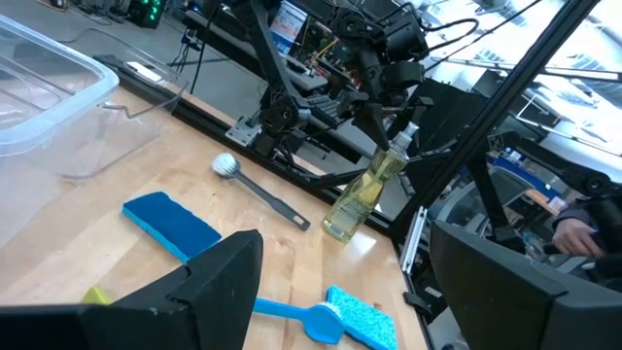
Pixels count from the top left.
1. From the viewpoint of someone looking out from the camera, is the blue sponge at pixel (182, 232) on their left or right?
left
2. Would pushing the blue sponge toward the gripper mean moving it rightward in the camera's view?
yes
